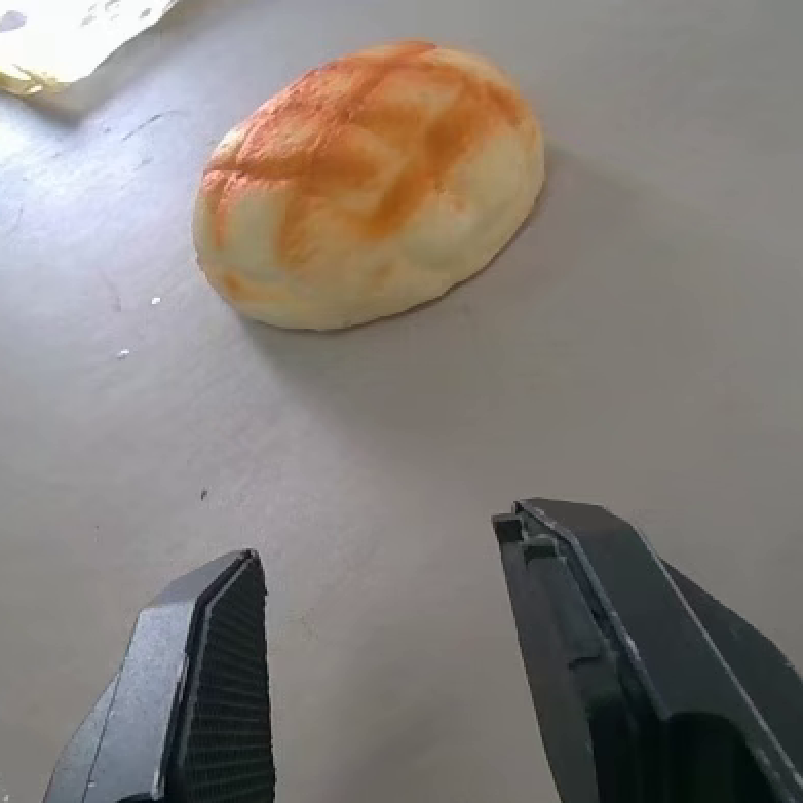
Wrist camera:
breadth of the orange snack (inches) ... 3
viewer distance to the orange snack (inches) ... 7
